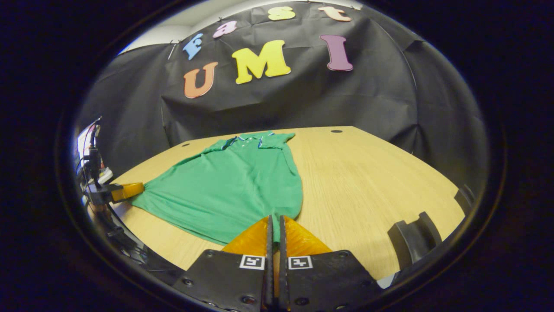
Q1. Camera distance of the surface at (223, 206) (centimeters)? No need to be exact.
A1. 20 centimeters

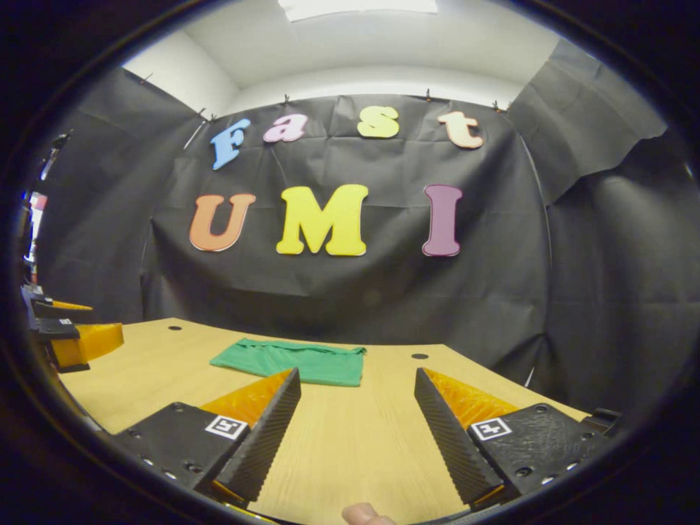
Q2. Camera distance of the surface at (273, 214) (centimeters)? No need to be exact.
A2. 89 centimeters

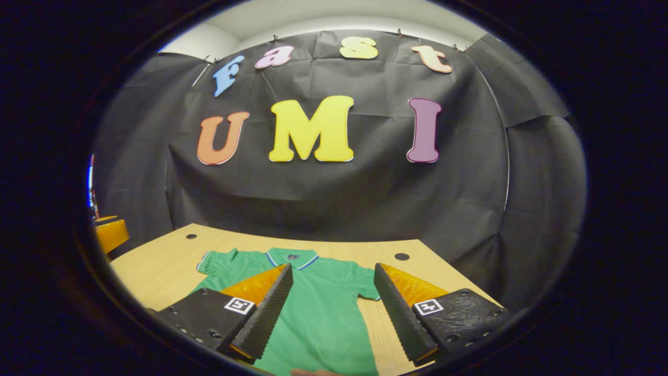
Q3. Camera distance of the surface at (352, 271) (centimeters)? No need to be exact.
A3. 43 centimeters

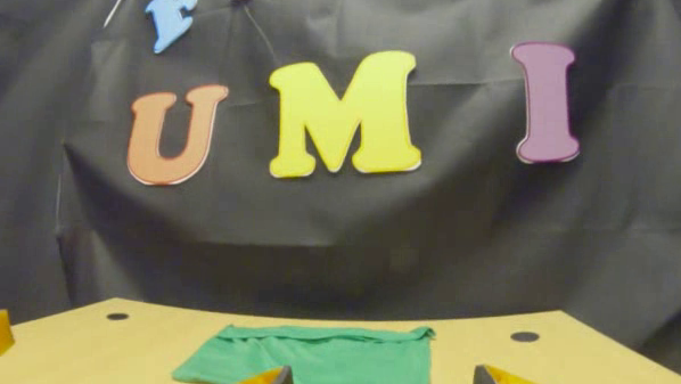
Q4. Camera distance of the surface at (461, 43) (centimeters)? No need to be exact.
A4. 75 centimeters

